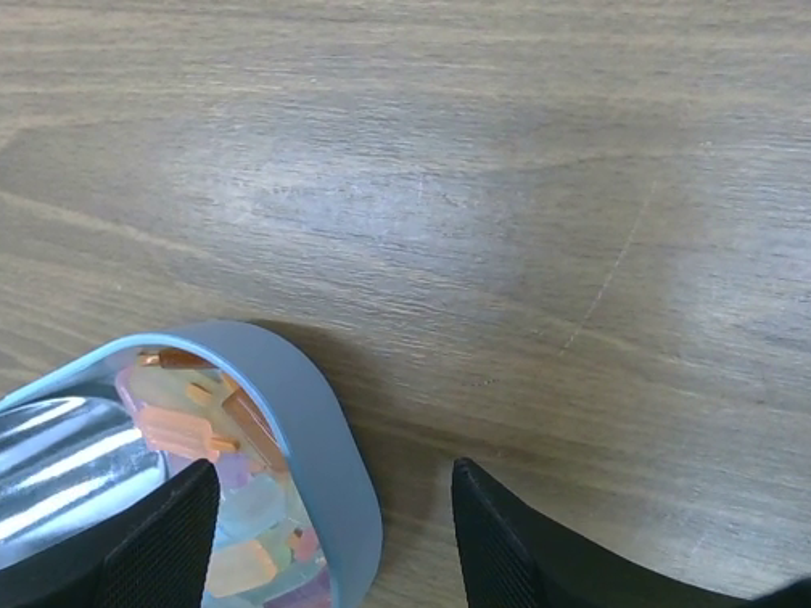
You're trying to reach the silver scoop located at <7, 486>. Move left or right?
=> left
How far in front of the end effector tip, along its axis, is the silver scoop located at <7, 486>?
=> 3.1 centimetres
